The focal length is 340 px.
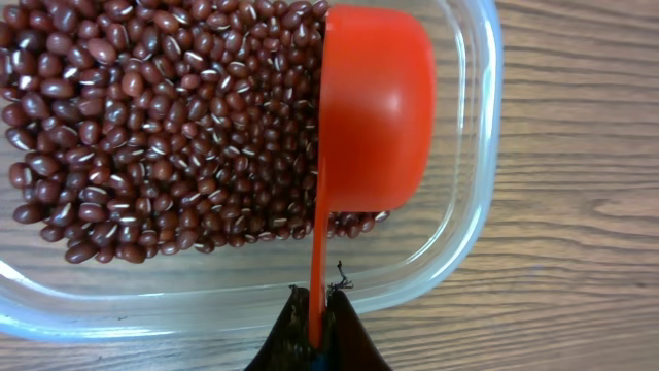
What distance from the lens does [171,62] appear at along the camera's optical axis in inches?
4.74

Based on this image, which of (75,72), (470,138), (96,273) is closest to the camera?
(75,72)

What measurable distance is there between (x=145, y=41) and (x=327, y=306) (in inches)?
4.21

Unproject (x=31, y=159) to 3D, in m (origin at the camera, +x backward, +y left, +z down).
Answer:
(-0.114, 0.102, -0.009)

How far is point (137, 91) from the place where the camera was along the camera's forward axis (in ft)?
0.379

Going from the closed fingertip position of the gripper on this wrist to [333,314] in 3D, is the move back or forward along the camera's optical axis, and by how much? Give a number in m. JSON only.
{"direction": "back", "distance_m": 0.019}

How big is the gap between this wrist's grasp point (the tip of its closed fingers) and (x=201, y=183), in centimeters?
6.7

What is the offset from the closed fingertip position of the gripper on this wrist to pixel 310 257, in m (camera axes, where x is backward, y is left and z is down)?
(-0.084, 0.008, 0.004)

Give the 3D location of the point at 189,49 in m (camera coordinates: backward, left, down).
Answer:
(-0.121, 0.050, -0.049)

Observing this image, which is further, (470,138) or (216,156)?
(470,138)

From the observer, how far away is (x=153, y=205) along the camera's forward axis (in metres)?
0.125

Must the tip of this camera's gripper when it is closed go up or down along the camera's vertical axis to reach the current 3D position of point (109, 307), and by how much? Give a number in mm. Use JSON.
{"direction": "down", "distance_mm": 25}

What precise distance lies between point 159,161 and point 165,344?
0.336 feet

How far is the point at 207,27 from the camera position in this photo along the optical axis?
120 mm

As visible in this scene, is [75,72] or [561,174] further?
[561,174]

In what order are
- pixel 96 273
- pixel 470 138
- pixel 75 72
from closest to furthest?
pixel 75 72 → pixel 96 273 → pixel 470 138

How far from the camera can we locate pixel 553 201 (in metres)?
0.204

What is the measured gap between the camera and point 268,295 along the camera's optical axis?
175 mm

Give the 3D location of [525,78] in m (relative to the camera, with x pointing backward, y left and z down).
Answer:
(-0.186, -0.112, -0.059)

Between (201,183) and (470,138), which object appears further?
(470,138)

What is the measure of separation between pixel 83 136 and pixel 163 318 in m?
0.097

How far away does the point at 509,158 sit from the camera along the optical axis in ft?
0.632

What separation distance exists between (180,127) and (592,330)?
0.288 m

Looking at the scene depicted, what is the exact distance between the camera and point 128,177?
12.2cm

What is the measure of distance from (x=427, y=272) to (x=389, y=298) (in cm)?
2.6

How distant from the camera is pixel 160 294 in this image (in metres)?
0.163

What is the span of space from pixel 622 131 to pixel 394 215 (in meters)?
0.158
